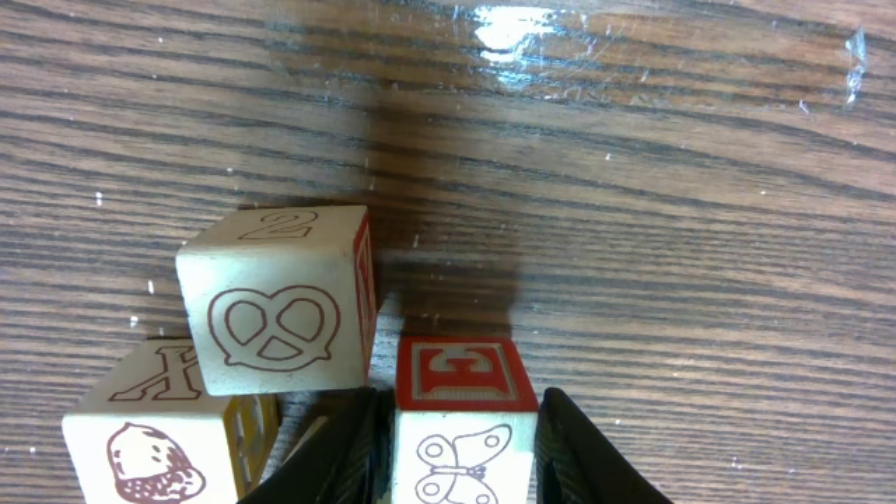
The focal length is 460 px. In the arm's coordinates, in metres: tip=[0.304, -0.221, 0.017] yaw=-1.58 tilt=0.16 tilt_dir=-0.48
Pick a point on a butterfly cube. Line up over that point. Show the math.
Butterfly cube: pixel (465, 427)
Spot straight below the gripper: (444, 414)
Offset right in the image ≈ 0.003 m
Offset up in the image ≈ 0.003 m
Image right, in the arm's axes = (cos(yaw), sin(yaw)) = (cos(-1.58), sin(-1.58)) = (-0.009, -1.000)
Image up, in the arm's axes = (-sin(yaw), cos(yaw)) = (1.000, -0.009)
Move = offset right × image right + offset up × image up = 0.003 × (-0.009, -1.000) + 0.003 × (1.000, -0.009) = (0.003, -0.003) m
Goal = tip + move = (0.304, -0.221) + (0.003, -0.003) = (0.307, -0.224) m
Distance to move = √(0.003² + (-0.003)²) = 0.004 m
Already lined up (within 0.02 m)? 0.004 < 0.02, so yes
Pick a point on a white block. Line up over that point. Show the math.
White block: pixel (301, 363)
Spot straight below the gripper: (444, 414)
Offset right in the image ≈ -0.027 m
Offset up in the image ≈ 0.016 m
Image right, in the arm's axes = (cos(yaw), sin(yaw)) = (cos(-1.58), sin(-1.58)) = (-0.009, -1.000)
Image up, in the arm's axes = (-sin(yaw), cos(yaw)) = (1.000, -0.009)
Move = offset right × image right + offset up × image up = -0.027 × (-0.009, -1.000) + 0.016 × (1.000, -0.009) = (0.016, 0.027) m
Goal = tip + move = (0.304, -0.221) + (0.016, 0.027) = (0.320, -0.194) m
Distance to move = √(0.016² + 0.027²) = 0.031 m
Already lined up (within 0.02 m)? 0.031 ≥ 0.02, so no
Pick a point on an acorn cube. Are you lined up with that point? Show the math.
Acorn cube: pixel (151, 451)
Spot straight below the gripper: (444, 414)
Offset right in the image ≈ -0.059 m
Offset up in the image ≈ -0.004 m
Image right, in the arm's axes = (cos(yaw), sin(yaw)) = (cos(-1.58), sin(-1.58)) = (-0.009, -1.000)
Image up, in the arm's axes = (-sin(yaw), cos(yaw)) = (1.000, -0.009)
Move = offset right × image right + offset up × image up = -0.059 × (-0.009, -1.000) + (-0.004) × (1.000, -0.009) = (-0.003, 0.059) m
Goal = tip + move = (0.304, -0.221) + (-0.003, 0.059) = (0.301, -0.162) m
Distance to move = √((-0.003)² + 0.059²) = 0.059 m
Lined up (within 0.02 m)? 0.059 ≥ 0.02, so no
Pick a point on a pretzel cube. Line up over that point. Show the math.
Pretzel cube: pixel (276, 319)
Spot straight below the gripper: (444, 414)
Offset right in the image ≈ -0.031 m
Offset up in the image ≈ 0.026 m
Image right, in the arm's axes = (cos(yaw), sin(yaw)) = (cos(-1.58), sin(-1.58)) = (-0.009, -1.000)
Image up, in the arm's axes = (-sin(yaw), cos(yaw)) = (1.000, -0.009)
Move = offset right × image right + offset up × image up = -0.031 × (-0.009, -1.000) + 0.026 × (1.000, -0.009) = (0.026, 0.031) m
Goal = tip + move = (0.304, -0.221) + (0.026, 0.031) = (0.330, -0.190) m
Distance to move = √(0.026² + 0.031²) = 0.040 m
Already lined up (within 0.02 m)? 0.040 ≥ 0.02, so no
